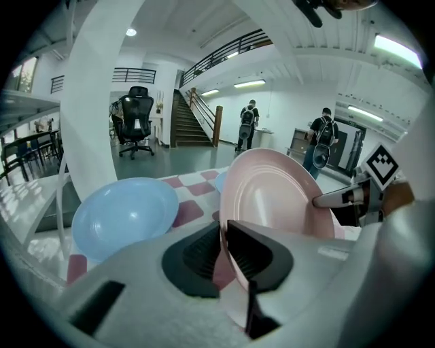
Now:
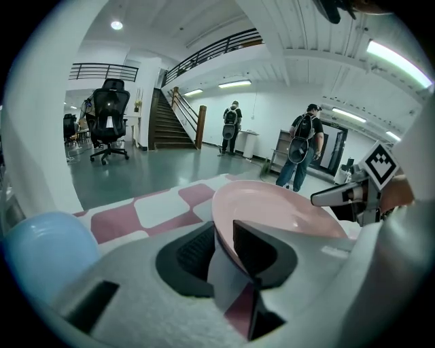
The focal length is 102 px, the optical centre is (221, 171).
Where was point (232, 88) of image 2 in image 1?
[247, 87]
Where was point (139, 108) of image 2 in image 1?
[161, 110]
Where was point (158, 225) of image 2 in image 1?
[191, 185]
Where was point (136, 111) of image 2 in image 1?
[158, 112]
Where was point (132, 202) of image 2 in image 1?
[176, 177]
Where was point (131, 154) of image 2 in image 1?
[154, 151]
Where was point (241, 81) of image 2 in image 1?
[255, 81]
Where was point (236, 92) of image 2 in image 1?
[251, 91]
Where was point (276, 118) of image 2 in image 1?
[291, 117]
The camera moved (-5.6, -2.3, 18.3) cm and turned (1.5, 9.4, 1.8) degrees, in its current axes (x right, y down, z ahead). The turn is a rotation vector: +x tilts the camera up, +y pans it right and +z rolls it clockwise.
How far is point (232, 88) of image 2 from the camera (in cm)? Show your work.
Match in image 1: (247, 87)
Lens distortion: too large to triangulate
Depth by eye ≈ 320.0 cm
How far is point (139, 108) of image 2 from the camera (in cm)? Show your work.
Match in image 1: (161, 110)
Lens distortion: too large to triangulate
Depth by eye ≈ 181.8 cm
